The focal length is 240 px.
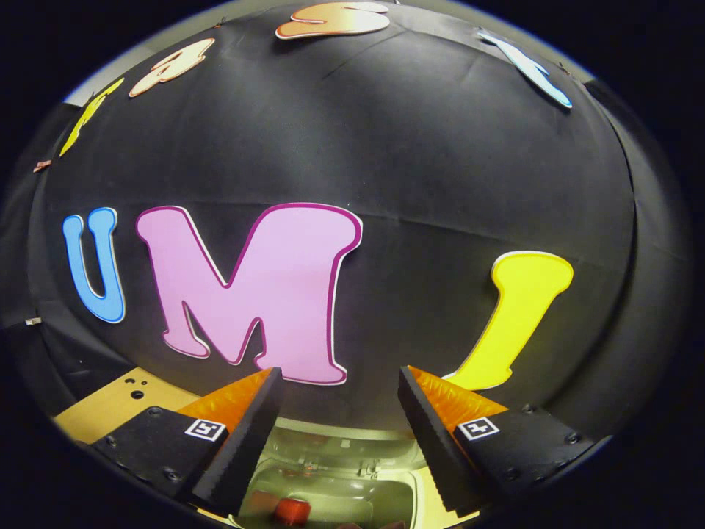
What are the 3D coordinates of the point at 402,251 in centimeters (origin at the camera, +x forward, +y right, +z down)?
(25.8, 5.6, -1.6)

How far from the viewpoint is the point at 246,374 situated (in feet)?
1.095

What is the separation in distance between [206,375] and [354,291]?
0.376 meters

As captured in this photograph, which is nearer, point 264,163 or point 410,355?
point 264,163

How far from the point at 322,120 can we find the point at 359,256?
0.187m

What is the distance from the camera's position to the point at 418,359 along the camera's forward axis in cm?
30.2

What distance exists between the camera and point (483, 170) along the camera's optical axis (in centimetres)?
22.7

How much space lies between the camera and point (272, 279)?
271 mm

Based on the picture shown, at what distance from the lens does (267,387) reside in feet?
0.352

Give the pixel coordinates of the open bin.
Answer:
(341, 485)

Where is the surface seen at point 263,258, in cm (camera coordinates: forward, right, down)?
(26.4, -10.5, -0.9)

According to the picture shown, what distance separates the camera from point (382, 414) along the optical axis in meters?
0.358

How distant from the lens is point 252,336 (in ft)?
0.980

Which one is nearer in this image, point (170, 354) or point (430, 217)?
point (430, 217)

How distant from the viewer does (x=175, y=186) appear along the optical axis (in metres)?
0.243

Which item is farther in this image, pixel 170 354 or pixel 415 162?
pixel 170 354

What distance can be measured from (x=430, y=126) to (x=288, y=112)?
16.7cm

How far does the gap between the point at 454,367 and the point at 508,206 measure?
0.885 feet
